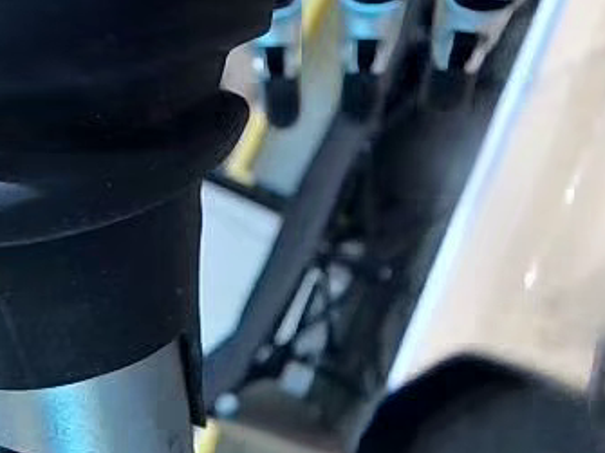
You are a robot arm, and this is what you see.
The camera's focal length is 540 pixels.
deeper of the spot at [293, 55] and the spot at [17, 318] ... The spot at [293, 55]
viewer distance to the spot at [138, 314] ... 75 millimetres
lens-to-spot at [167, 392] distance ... 85 millimetres
